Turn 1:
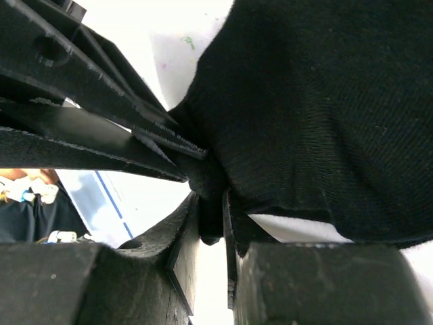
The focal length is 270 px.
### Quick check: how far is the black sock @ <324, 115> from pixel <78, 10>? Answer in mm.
121 mm

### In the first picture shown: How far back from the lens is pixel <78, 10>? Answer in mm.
123 mm

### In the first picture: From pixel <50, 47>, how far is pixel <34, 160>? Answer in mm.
40 mm

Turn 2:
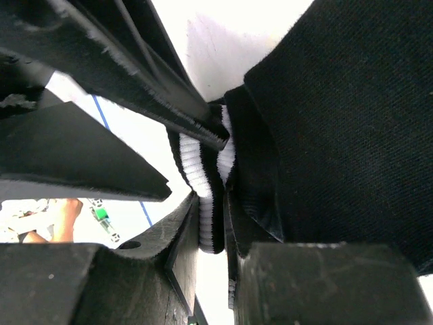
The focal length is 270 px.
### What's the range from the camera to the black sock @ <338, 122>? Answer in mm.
89 mm

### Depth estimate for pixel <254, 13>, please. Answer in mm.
100 mm

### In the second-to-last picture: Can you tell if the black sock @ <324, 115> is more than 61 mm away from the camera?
yes

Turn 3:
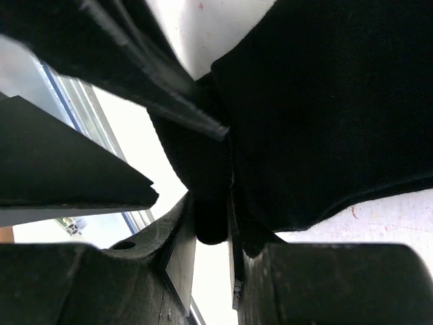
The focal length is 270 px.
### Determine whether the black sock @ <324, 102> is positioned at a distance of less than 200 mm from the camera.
yes

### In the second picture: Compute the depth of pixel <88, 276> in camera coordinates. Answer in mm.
35 mm

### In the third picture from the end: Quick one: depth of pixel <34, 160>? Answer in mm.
93 mm

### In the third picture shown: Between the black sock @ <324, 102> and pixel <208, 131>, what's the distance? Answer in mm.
47 mm

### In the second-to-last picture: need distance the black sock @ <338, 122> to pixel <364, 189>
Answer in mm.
25 mm

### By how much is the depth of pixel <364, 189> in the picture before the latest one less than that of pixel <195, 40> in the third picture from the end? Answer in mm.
34 mm

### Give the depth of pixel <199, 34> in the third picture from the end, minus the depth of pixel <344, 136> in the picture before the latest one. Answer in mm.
31 mm

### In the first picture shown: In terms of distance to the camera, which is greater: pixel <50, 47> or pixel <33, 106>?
pixel <33, 106>

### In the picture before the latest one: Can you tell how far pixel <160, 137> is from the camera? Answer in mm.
224 mm

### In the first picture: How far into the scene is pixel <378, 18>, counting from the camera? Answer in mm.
68 mm

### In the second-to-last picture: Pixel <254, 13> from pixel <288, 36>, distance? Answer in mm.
20 mm

